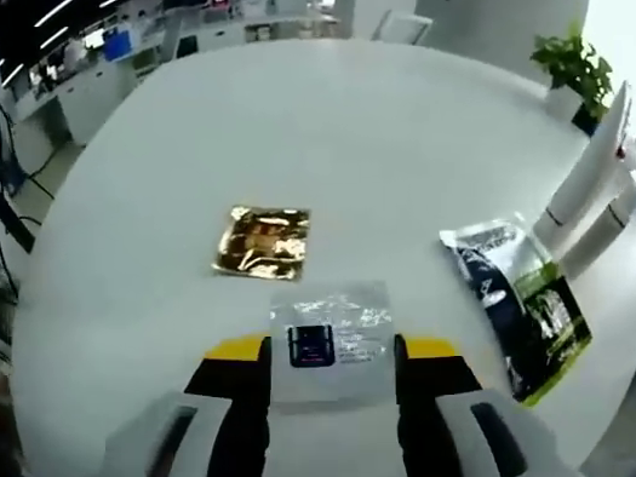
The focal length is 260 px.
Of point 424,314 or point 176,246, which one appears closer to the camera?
point 424,314

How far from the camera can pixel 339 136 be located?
0.928ft

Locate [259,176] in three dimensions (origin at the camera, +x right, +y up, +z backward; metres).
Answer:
(-0.056, 0.059, -0.237)

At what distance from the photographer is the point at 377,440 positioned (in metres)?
0.110

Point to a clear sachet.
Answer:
(336, 320)

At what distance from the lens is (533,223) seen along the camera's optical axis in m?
0.206

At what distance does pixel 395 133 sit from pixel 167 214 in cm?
27.4

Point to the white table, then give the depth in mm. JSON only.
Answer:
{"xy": [311, 124], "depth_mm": 300}

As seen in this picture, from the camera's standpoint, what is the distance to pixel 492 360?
13.2 cm

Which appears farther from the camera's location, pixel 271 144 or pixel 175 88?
pixel 175 88

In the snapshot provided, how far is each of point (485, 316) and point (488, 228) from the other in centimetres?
9.0

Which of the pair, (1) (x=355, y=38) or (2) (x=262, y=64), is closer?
(2) (x=262, y=64)

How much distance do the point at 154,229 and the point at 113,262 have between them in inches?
2.03

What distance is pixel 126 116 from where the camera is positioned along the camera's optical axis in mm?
360

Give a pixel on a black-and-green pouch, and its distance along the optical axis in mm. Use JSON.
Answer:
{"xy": [514, 293], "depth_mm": 157}

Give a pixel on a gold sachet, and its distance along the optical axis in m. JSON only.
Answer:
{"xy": [263, 242], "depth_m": 0.191}

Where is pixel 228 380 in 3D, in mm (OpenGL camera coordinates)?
(-31, -49, -75)

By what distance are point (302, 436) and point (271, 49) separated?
2.832ft

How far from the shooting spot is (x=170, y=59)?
4.094ft

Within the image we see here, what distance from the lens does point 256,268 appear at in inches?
7.01

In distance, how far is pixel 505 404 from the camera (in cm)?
4.7
